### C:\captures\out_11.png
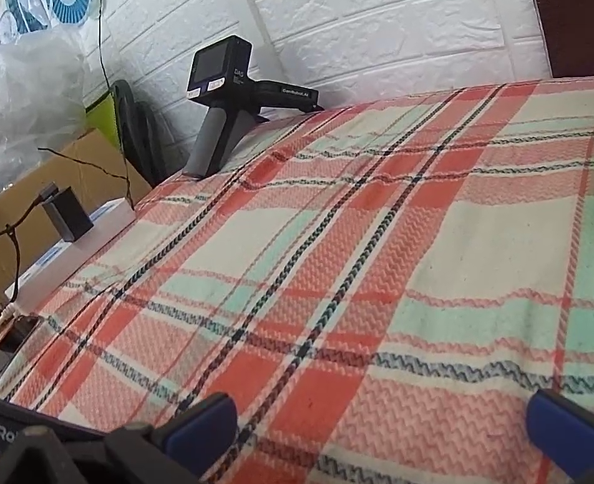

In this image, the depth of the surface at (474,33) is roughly 456 mm.
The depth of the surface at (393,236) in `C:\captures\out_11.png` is 257 mm.
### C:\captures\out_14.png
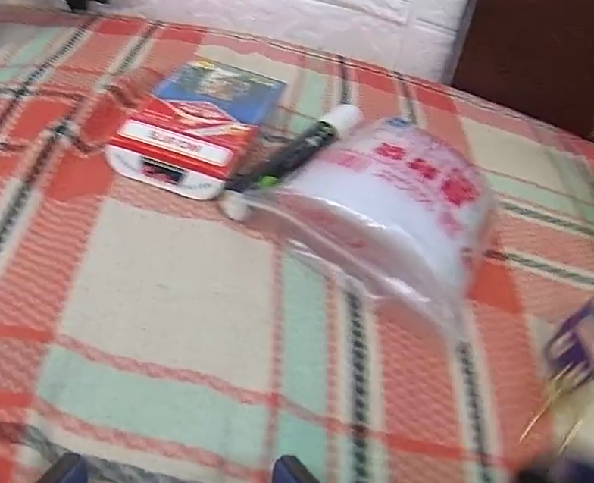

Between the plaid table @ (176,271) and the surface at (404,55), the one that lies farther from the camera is the surface at (404,55).
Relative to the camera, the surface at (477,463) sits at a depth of 183 mm.
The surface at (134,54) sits 360 mm from the camera.
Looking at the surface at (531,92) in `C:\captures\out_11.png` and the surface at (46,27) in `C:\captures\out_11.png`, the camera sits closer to the surface at (531,92) in `C:\captures\out_11.png`.
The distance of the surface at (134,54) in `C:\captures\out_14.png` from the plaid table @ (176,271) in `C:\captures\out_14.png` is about 213 mm.
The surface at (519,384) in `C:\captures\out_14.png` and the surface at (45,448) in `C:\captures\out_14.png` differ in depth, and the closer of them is the surface at (45,448) in `C:\captures\out_14.png`.
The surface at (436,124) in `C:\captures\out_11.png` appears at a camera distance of 387 mm.
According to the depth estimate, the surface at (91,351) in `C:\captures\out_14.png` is 175 mm from the camera.
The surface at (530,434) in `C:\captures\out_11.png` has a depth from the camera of 114 mm.
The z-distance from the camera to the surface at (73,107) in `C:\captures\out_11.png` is 757 mm.
